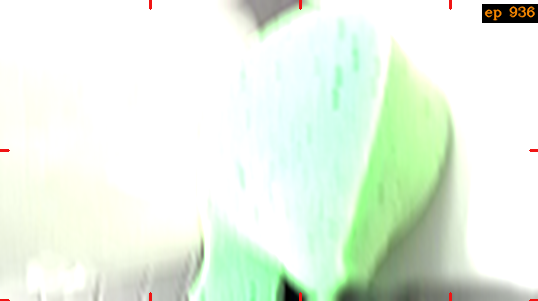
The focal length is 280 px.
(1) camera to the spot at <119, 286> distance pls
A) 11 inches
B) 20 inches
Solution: B) 20 inches
